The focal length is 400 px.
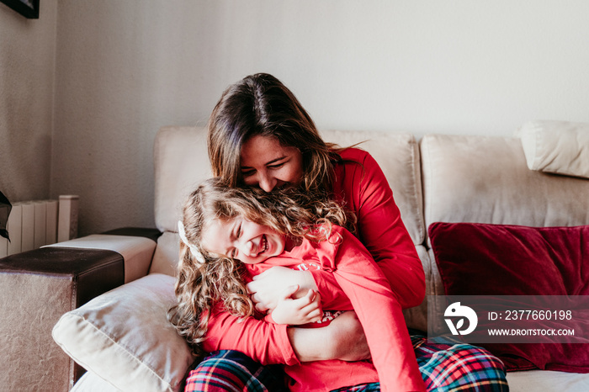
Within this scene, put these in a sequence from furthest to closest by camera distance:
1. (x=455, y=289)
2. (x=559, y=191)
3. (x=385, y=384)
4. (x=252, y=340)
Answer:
(x=559, y=191)
(x=455, y=289)
(x=252, y=340)
(x=385, y=384)

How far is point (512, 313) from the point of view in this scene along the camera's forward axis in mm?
1294

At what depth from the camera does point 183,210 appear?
115 cm

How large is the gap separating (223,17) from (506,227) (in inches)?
60.1

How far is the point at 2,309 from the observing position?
1039 mm

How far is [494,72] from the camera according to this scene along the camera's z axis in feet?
6.20

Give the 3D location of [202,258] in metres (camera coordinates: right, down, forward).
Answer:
(-0.25, 0.17, 1.09)

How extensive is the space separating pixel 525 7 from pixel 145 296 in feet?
6.64

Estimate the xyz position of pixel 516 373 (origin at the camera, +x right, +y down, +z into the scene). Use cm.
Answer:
(65, 53, 119)

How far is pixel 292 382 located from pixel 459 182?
40.3 inches

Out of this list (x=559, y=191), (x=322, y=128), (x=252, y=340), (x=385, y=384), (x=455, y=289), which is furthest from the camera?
(x=322, y=128)

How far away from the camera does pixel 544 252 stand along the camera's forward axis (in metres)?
1.40

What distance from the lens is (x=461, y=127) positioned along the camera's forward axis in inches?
75.5

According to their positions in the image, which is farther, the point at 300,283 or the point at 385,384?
the point at 300,283

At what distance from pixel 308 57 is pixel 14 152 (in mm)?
1331

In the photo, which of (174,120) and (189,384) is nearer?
(189,384)

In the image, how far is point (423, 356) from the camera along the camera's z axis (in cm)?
102

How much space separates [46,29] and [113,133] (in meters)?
0.54

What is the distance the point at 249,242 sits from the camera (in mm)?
1007

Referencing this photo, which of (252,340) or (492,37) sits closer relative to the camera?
(252,340)

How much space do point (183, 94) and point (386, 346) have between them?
155 centimetres

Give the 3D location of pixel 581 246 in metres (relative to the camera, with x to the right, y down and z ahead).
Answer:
(1.01, 0.18, 1.42)

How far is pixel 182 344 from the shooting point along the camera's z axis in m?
1.03
